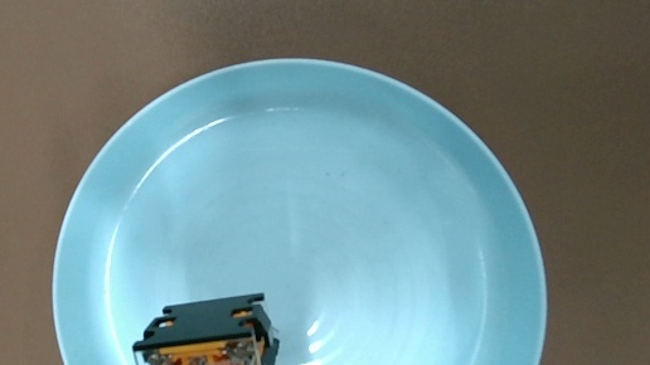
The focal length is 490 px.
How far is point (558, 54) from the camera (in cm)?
17.9
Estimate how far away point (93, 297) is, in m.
0.201
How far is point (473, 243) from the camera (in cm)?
18.3
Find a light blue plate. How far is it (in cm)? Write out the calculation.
Position in the image: (314, 184)
Edges: (66, 219), (542, 286)
Size in pixels = sqrt((542 - 66)^2 + (286 - 219)^2) = 481 px
Real size ≈ 17.8 cm
Depth = focal length * real size / size in pixels = 490 * 17.8 / 481 = 18.1 cm
